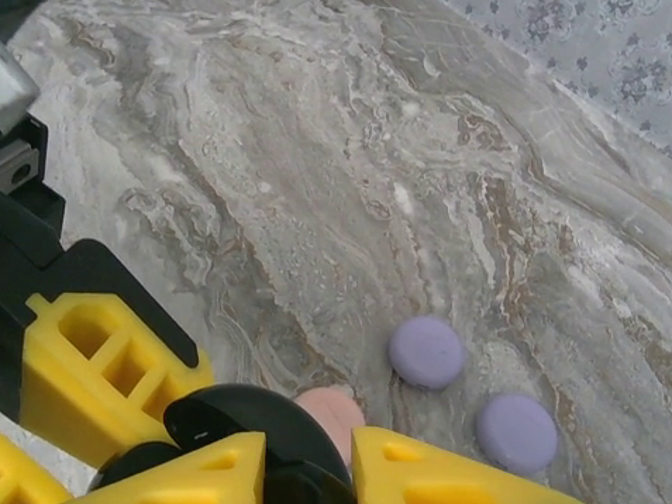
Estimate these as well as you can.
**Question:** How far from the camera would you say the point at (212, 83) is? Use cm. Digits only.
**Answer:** 50.0

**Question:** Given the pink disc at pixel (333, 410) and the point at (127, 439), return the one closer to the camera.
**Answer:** point at (127, 439)

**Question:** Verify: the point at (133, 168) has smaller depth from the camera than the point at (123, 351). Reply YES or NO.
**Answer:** NO.

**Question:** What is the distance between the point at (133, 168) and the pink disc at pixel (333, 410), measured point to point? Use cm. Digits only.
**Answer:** 25.0

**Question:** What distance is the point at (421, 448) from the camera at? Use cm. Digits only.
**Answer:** 8.3

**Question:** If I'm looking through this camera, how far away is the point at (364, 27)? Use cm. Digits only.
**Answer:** 58.3

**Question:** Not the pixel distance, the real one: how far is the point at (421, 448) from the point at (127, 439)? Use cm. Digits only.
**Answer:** 6.7

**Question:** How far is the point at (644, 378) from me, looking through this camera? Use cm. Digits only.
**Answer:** 40.3

